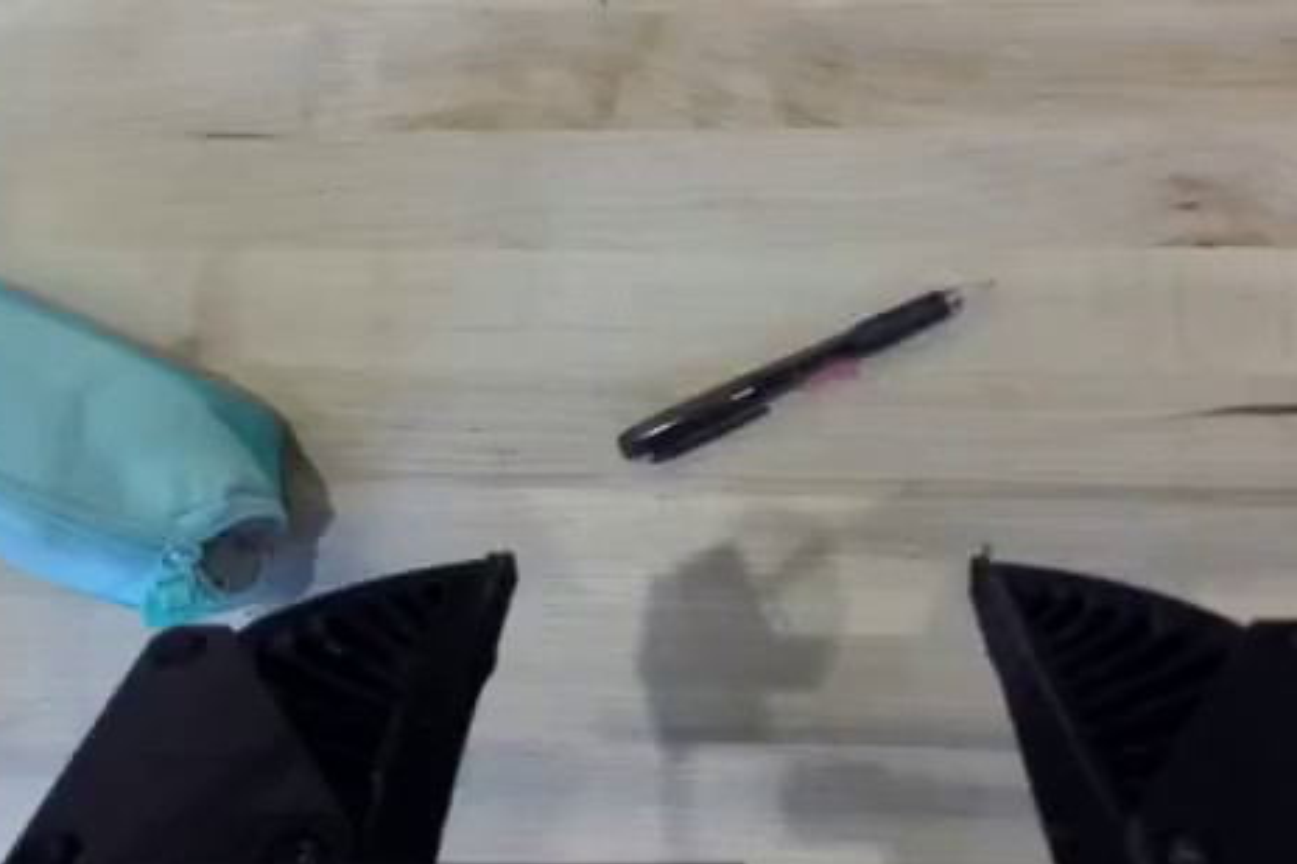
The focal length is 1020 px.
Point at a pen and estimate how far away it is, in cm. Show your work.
Pixel: (789, 376)
Edges: (625, 455), (964, 296)
Size in the image = √((964 − 625)² + (455 − 296)²) = 374 px
Actual size ≈ 13.4 cm
Distance from the camera = focal length × actual size / size in the image = 1020 × 13.4 / 374 = 36.5 cm
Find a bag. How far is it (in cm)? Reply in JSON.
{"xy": [54, 420], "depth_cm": 32.7}
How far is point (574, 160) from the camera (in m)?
0.39
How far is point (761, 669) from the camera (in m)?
0.37
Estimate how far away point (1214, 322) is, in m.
0.36
